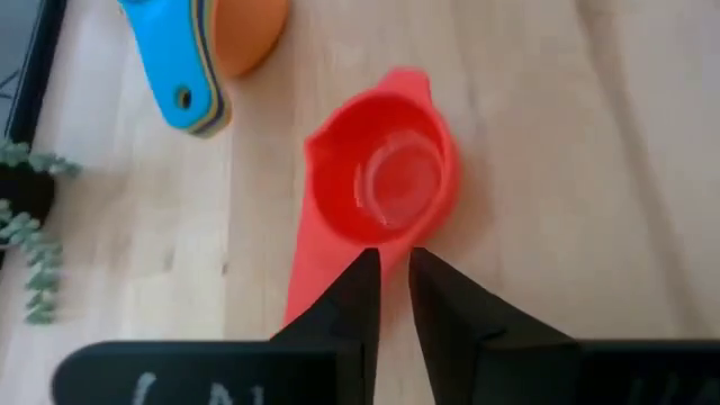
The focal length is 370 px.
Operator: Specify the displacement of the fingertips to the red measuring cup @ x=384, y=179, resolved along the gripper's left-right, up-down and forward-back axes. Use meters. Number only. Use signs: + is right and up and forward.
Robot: [-0.001, 0.012, 0.058]
